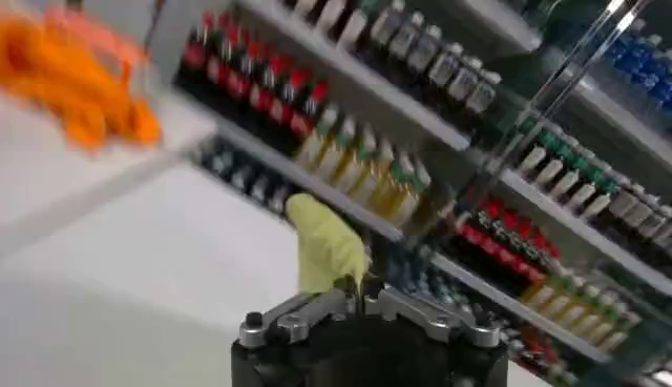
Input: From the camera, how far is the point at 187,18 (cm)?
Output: 106.9 centimetres
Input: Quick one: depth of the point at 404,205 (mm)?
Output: 1136 millimetres
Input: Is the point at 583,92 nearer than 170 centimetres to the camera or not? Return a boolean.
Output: true
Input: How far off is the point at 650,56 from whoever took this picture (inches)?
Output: 40.7 inches
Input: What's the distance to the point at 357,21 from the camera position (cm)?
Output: 97.8 centimetres
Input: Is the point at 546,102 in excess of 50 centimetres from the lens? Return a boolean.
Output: true
